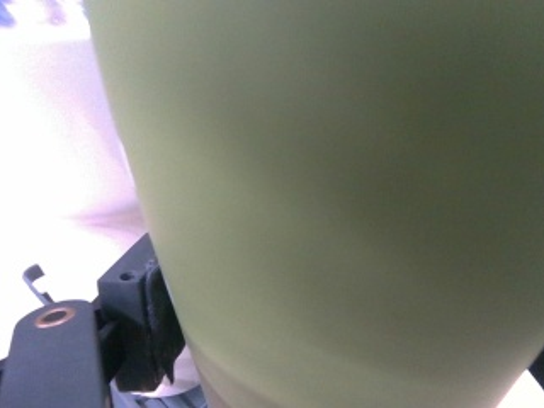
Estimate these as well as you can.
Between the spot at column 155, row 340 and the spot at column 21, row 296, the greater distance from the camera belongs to the spot at column 21, row 296.
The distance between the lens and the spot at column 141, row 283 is 3 inches.
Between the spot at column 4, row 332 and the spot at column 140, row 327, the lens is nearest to the spot at column 140, row 327.
